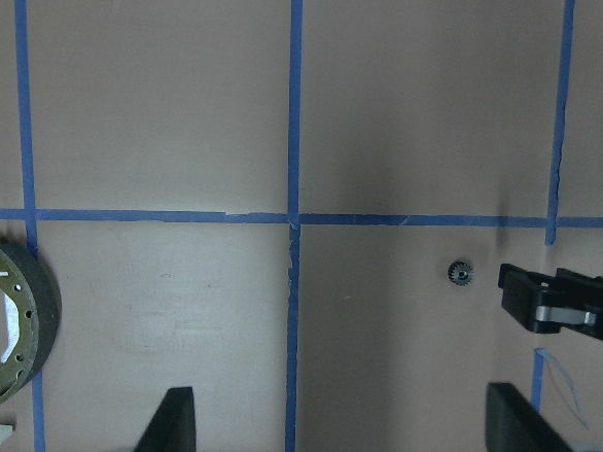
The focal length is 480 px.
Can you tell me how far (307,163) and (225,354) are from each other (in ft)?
0.645

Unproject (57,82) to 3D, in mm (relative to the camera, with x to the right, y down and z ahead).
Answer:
(-216, -126, 420)

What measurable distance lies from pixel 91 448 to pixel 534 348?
441 mm

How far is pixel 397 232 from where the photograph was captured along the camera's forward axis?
446 millimetres

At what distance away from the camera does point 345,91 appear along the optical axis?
1.406 feet

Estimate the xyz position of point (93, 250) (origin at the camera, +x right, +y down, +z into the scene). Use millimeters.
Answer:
(-192, 23, 439)

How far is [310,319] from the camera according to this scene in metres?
0.453

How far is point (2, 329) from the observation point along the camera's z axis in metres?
0.445

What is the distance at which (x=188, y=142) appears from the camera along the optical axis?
0.430 meters

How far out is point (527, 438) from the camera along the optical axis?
0.118m

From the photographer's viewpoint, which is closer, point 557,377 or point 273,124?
point 273,124

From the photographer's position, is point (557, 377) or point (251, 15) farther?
point (557, 377)

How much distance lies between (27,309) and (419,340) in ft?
1.177

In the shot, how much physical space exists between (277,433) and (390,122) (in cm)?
31.6

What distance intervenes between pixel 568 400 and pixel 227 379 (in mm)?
335

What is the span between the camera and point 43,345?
43.0 centimetres

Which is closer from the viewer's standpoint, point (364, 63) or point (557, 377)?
point (364, 63)

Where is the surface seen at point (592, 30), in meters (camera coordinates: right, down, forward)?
(0.263, -0.177, 0.429)

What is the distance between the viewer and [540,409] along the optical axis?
47.1 cm

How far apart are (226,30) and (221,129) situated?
0.086 meters

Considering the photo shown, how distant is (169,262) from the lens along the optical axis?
44.2 centimetres
